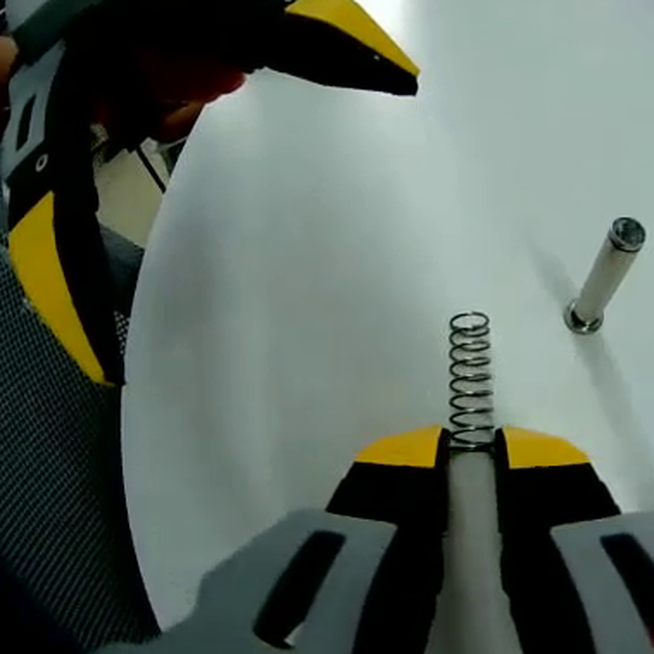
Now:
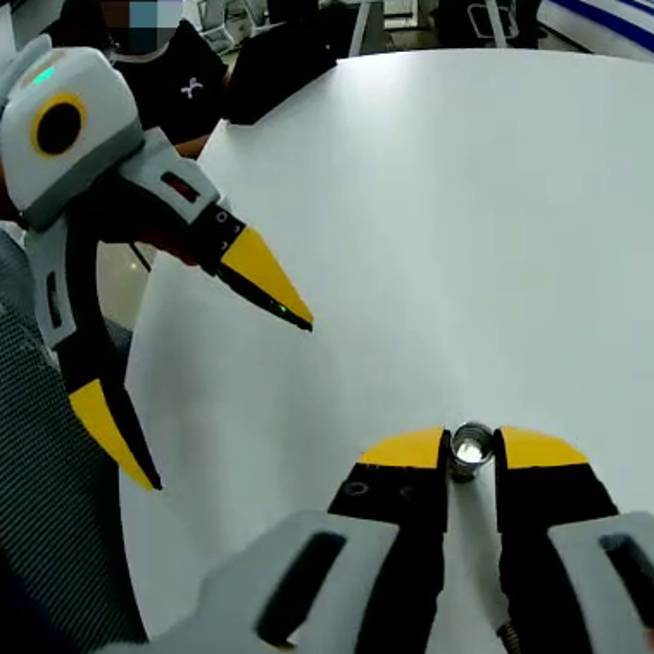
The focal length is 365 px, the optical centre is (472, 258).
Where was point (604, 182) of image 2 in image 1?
[649, 69]
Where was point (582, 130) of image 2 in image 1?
[614, 32]
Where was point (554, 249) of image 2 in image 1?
[620, 115]
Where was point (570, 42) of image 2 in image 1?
out of view
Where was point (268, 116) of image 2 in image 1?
hidden
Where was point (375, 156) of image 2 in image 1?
[412, 54]
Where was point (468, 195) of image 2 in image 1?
[520, 75]
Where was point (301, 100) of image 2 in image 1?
hidden
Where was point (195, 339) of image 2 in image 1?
[221, 236]
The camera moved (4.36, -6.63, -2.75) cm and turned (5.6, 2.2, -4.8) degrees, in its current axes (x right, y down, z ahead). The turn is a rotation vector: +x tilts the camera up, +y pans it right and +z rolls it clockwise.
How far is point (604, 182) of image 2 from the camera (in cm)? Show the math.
In image 1: (649, 69)
Lens distortion: too large to triangulate
Depth ≈ 34.9 cm
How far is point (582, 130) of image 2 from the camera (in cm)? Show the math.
In image 1: (614, 32)
Lens distortion: too large to triangulate
Depth ≈ 42.0 cm
